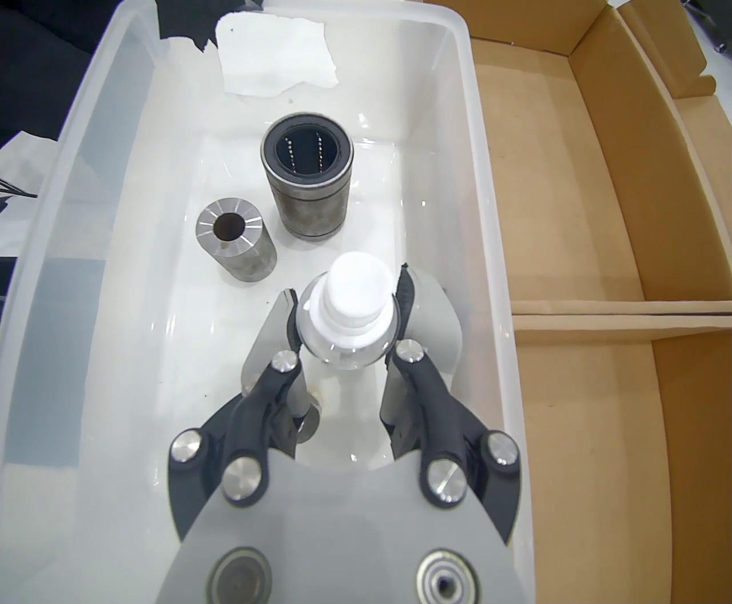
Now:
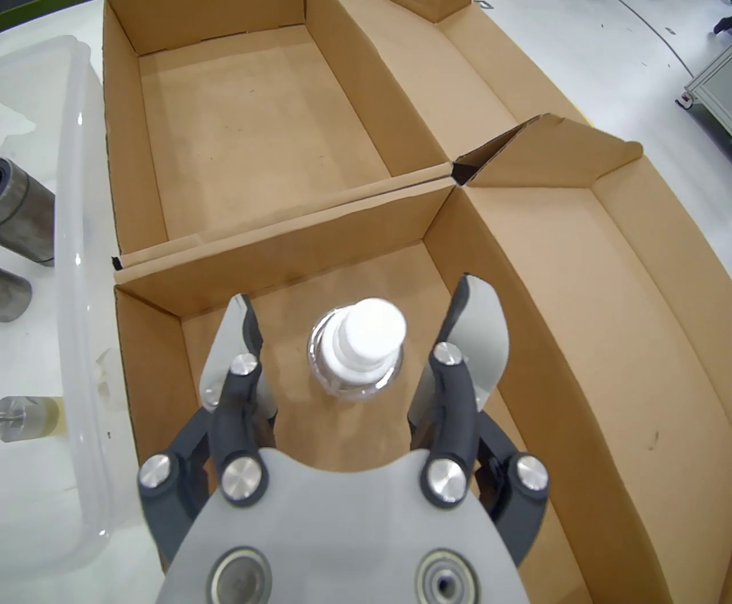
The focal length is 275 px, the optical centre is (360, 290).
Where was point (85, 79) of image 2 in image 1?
[476, 82]
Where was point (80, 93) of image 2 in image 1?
[479, 101]
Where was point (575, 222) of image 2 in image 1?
out of view
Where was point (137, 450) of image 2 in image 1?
hidden
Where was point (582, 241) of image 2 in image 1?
out of view
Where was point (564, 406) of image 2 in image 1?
out of view
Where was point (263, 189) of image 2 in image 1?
[520, 233]
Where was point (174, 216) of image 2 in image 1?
hidden
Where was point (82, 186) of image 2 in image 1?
[500, 231]
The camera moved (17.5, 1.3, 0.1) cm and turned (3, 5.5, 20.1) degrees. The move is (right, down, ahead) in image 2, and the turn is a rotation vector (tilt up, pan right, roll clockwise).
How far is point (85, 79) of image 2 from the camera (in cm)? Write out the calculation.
In image 1: (476, 82)
Lens distortion: too large to triangulate
Depth ≈ 14.8 cm
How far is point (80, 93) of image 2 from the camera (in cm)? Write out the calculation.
In image 1: (479, 101)
Lens distortion: too large to triangulate
Depth ≈ 14.3 cm
